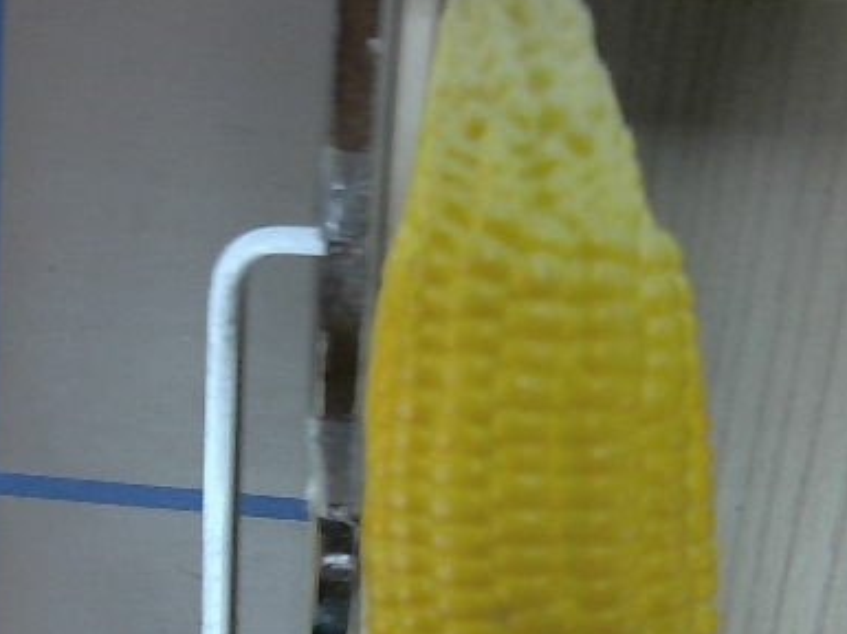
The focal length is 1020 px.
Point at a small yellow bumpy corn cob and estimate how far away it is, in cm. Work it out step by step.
Pixel: (540, 533)
Edge pixels: (368, 445), (707, 436)
Apparent size = √((707 − 368)² + (445 − 436)²) = 339 px
Physical size ≈ 4.1 cm
Distance = focal length × physical size / apparent size = 1020 × 4.1 / 339 = 12.3 cm
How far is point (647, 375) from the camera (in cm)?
11.8
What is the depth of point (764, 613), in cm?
28.1
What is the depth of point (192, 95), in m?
0.395
